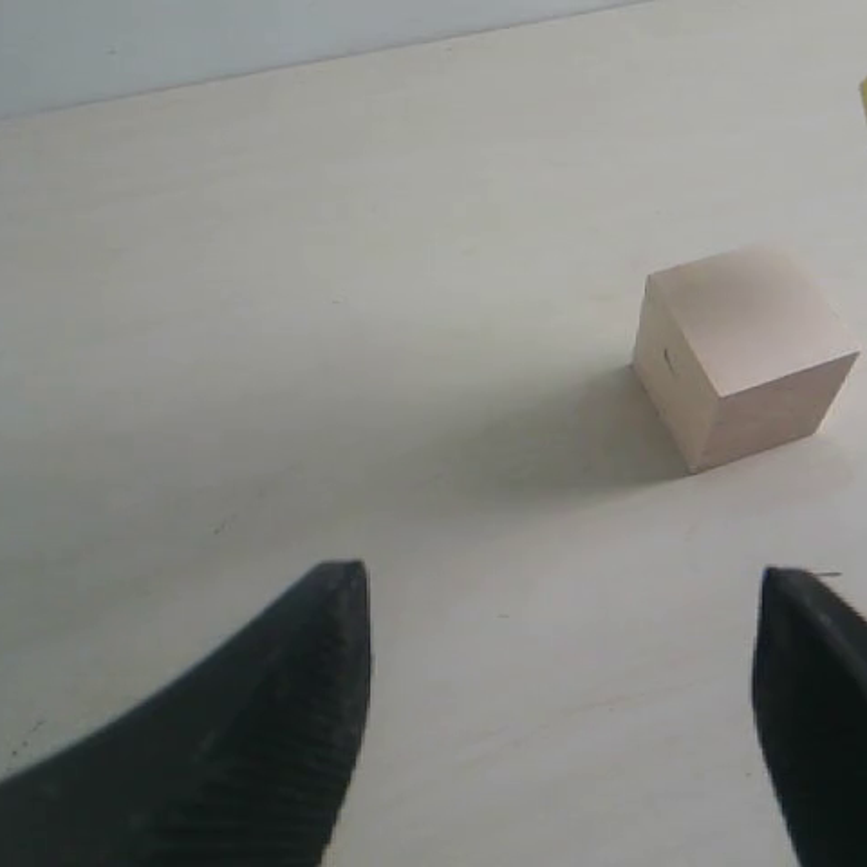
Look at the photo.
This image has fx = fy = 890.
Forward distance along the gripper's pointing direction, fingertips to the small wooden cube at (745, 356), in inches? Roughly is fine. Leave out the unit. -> 12
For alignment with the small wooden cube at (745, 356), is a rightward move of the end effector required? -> Yes.
